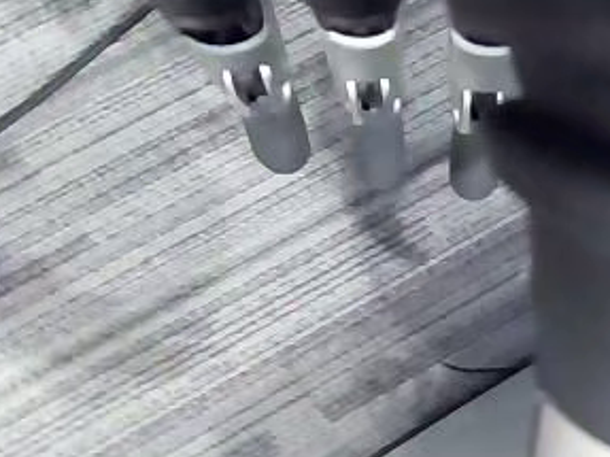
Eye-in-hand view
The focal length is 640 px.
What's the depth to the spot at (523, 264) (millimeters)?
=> Close to 524 millimeters.
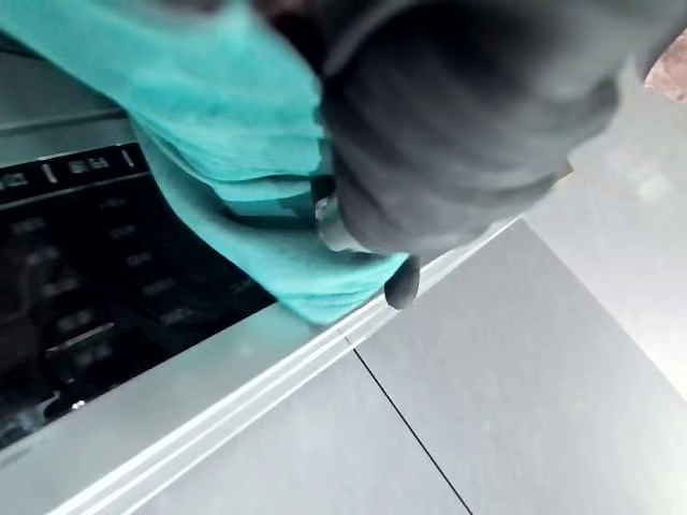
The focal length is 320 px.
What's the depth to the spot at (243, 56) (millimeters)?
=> Close to 61 millimeters.
